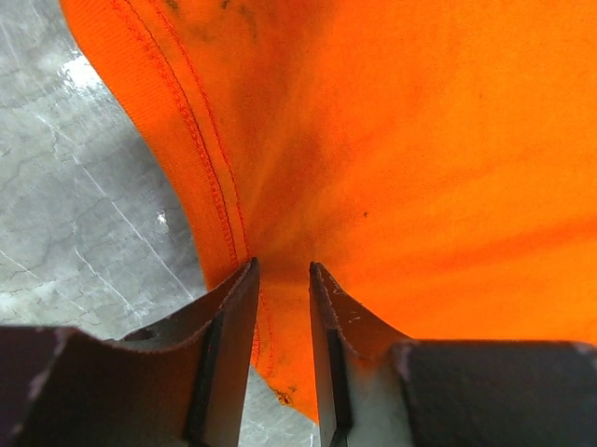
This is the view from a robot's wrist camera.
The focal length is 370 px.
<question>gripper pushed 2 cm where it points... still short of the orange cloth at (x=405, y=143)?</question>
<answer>Yes</answer>
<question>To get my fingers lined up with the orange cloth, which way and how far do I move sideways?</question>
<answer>4.9 cm to the right</answer>
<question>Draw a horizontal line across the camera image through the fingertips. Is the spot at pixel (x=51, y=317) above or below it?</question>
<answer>Below</answer>
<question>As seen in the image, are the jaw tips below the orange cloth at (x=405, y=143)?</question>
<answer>Yes</answer>
